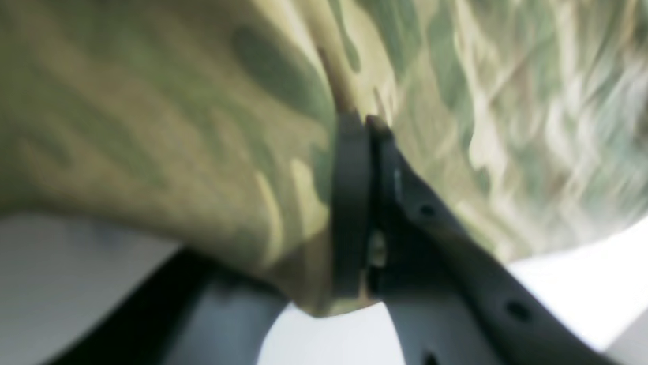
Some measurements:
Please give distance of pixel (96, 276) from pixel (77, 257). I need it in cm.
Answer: 0.6 centimetres.
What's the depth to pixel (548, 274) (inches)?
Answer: 8.1 inches.
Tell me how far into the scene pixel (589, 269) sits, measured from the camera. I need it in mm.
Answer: 237 millimetres.
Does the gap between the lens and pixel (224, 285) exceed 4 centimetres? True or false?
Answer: True.
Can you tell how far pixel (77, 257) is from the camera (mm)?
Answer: 92 millimetres.
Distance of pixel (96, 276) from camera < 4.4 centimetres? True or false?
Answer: False.
